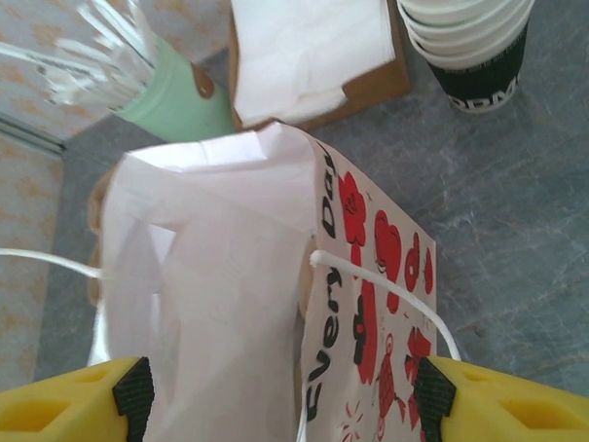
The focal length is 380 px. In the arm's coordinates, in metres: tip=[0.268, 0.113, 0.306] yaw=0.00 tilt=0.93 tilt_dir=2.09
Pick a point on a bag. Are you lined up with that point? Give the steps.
Bag: pixel (206, 226)
Going straight down, the gripper lands at: (472, 358)
Gap right in the picture ≈ -0.114 m
Gap up in the picture ≈ 0.083 m
Picture right, in the arm's axes = (cos(yaw), sin(yaw)) = (cos(0.00), sin(0.00)) = (1.000, 0.000)
Picture up, in the arm's axes = (-sin(yaw), cos(yaw)) = (0.000, 1.000)
Move = gap right × picture right + gap up × picture up = -0.114 × (1.000, 0.000) + 0.083 × (0.000, 1.000) = (-0.114, 0.083) m
New position = tip + move = (0.268, 0.113) + (-0.114, 0.083) = (0.154, 0.196) m
Length of the move = √((-0.114)² + 0.083²) = 0.141 m
Lined up (within 0.02 m)? 0.141 ≥ 0.02, so no
